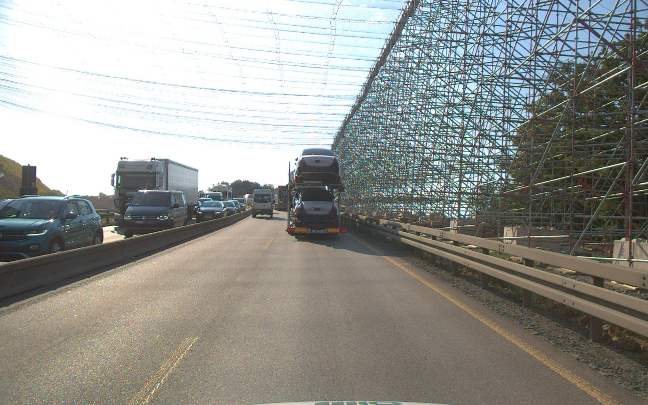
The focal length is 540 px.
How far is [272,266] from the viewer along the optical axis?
42.6ft

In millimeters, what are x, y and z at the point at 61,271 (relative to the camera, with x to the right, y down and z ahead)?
(-5007, 1291, 10200)

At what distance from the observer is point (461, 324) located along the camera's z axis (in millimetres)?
6971

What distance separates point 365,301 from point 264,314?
6.00ft

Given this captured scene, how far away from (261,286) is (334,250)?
8.13 meters

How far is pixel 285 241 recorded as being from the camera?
21.9m

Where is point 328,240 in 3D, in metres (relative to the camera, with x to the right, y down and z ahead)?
(-0.04, 1.62, 22.75)

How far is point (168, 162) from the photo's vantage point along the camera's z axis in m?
34.4

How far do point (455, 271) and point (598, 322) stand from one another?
5.56 meters

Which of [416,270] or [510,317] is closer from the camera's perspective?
[510,317]

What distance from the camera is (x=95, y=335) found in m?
6.23

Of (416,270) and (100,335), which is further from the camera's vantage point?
(416,270)

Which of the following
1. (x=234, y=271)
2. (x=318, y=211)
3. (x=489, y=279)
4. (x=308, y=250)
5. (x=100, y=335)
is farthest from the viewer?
(x=318, y=211)

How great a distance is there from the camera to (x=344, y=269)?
12600mm

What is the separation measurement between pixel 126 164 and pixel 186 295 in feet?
81.3

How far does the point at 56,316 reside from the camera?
7179 millimetres

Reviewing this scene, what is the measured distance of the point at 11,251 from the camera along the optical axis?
1173 centimetres

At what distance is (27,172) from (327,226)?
44.9ft

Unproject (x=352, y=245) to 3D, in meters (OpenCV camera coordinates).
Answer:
(0.86, 1.63, 20.03)

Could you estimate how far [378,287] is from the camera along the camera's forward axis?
10.0 meters

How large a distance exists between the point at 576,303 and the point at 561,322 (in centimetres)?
95

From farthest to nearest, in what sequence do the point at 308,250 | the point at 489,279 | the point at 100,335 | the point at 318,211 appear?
the point at 318,211, the point at 308,250, the point at 489,279, the point at 100,335

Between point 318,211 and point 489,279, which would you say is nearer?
point 489,279
